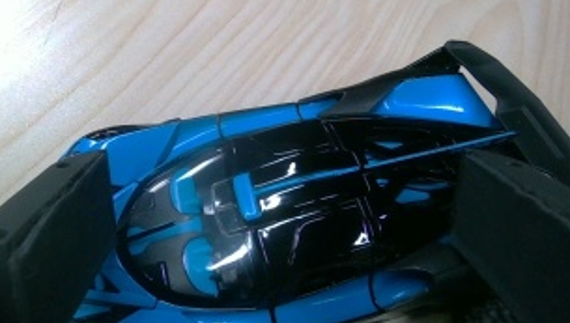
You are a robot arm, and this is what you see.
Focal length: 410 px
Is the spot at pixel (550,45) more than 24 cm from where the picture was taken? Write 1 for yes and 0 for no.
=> 0
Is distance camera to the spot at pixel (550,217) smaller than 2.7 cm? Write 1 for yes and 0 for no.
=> 0
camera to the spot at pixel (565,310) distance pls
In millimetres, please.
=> 66
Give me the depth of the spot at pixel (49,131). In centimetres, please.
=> 13.4
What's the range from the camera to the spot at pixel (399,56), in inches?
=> 6.7
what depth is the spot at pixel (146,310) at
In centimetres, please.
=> 9.1
